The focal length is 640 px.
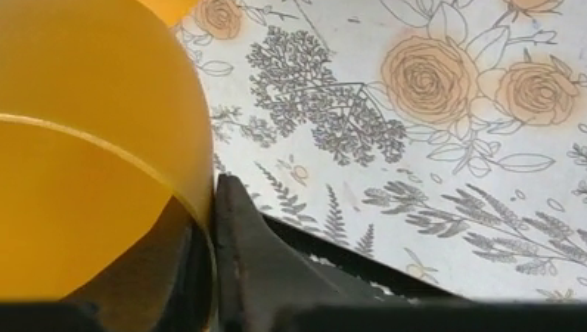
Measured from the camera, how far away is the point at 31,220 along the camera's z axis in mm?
164

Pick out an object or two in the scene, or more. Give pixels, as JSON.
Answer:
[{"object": "yellow wine glass", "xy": [25, 132]}]

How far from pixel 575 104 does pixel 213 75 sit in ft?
0.557

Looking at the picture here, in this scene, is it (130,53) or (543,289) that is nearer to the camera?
(130,53)

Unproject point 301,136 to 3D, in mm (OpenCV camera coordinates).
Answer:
(3, -15, 318)

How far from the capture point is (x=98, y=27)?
130mm

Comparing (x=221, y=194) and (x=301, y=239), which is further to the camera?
(x=301, y=239)

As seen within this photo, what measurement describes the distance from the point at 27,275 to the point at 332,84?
17.1 cm

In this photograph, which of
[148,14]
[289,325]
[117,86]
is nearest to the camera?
[289,325]

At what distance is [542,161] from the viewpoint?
0.259 m

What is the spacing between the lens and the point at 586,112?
24.0 centimetres

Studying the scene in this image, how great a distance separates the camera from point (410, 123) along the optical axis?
0.281 m

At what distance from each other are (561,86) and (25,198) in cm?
18.7

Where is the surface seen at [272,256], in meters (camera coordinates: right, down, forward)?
(-0.004, 0.013, 0.096)

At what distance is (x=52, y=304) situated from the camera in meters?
0.034

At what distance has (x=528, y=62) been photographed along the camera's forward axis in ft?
0.790

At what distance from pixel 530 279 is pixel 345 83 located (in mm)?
115

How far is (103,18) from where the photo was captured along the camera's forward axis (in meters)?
0.134
